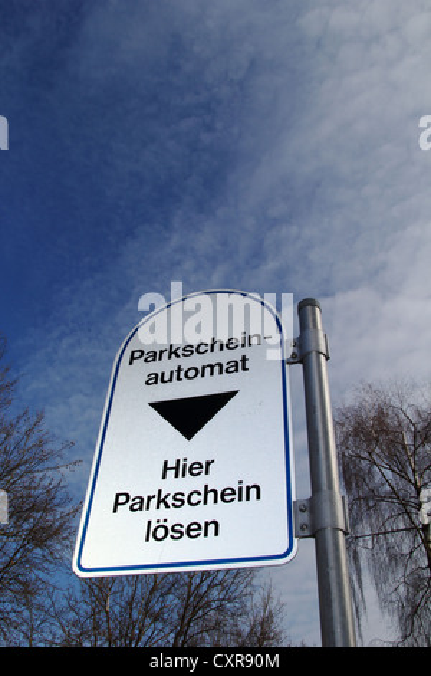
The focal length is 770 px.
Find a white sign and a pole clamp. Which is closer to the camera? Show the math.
White sign: pixel (194, 443), depth ~ 168.8 cm
Pole clamp: pixel (321, 514), depth ~ 151.9 cm
Comparison: 151.9 < 168.8
Closer to the camera: pole clamp
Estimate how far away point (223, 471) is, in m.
1.62
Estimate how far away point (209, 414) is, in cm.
173.1
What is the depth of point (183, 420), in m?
1.75
